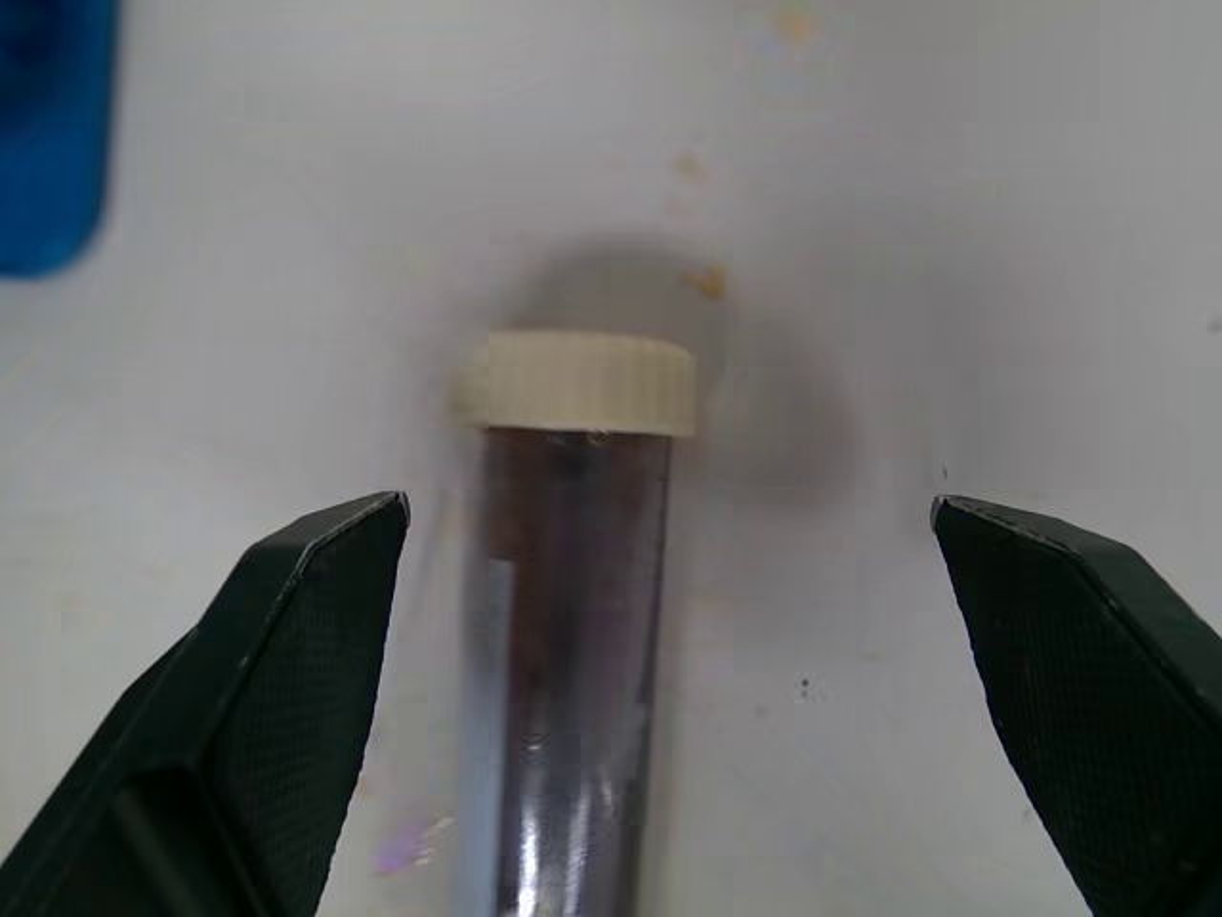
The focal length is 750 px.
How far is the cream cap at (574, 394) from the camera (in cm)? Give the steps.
Physical size ≈ 1.3 cm
Edge pixels: (573, 430), (578, 331)
Size in the image = sqrt((578 - 573)^2 + (430 - 331)^2) = 99 px
Depth = focal length * physical size / size in the image = 750 * 1.3 / 99 = 9.8 cm
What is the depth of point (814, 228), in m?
0.118
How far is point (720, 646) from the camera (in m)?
0.119
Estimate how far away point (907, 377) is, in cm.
11.6
